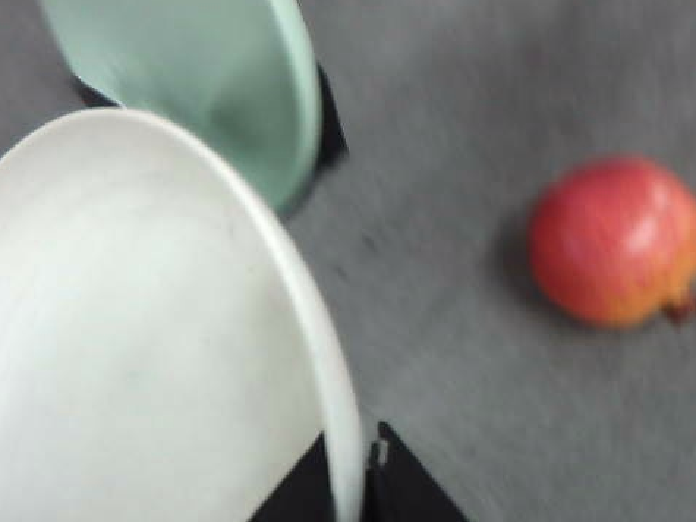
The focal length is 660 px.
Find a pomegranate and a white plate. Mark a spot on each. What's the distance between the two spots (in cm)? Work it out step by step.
Pomegranate: at (620, 229), depth ≈ 28.9 cm
White plate: at (119, 367), depth ≈ 17.3 cm
Offset in the image plane ≈ 18.1 cm
Depth offset = 28.9 - 17.3 = 11.6 cm
Total distance = √(offset in the image plane² + depth offset²) = √(18.1² + 11.6²) = 21.5 cm
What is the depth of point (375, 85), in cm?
42.3
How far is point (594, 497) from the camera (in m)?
0.315
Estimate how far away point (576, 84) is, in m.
0.400
